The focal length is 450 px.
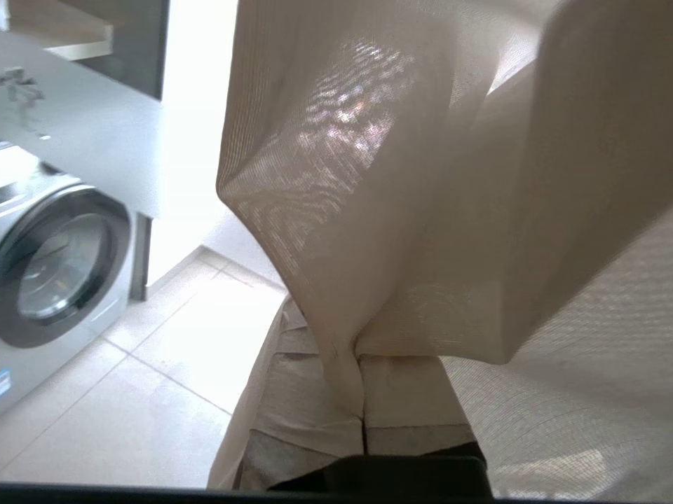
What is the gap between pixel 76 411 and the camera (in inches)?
51.51

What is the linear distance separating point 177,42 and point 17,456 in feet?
3.999

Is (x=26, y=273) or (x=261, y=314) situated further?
(x=261, y=314)

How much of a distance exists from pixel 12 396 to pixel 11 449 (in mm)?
141

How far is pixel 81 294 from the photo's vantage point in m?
1.272

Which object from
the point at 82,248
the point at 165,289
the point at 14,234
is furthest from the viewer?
the point at 165,289

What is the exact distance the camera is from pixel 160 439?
1.329 meters

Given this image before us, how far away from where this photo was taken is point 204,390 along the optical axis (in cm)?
150.4

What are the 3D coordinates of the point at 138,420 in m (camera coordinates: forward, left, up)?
(1.352, 0.607, -0.518)

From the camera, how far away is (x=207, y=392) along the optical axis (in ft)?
4.936

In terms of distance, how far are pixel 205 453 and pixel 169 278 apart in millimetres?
761

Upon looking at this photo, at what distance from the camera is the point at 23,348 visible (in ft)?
3.681

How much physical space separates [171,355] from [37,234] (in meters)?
0.709

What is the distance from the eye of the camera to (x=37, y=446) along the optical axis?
1201 millimetres

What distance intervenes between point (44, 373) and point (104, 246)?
0.433 m

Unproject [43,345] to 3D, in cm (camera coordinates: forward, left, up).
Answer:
(121.4, 81.9, -26.2)

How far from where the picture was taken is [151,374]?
4.880ft

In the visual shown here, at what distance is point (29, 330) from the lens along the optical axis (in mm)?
1101

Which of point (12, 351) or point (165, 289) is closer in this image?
point (12, 351)

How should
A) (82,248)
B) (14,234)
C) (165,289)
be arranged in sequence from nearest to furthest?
1. (14,234)
2. (82,248)
3. (165,289)

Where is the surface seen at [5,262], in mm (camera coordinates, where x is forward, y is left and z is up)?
(944, 724, -24)

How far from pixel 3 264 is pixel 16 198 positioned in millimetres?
151
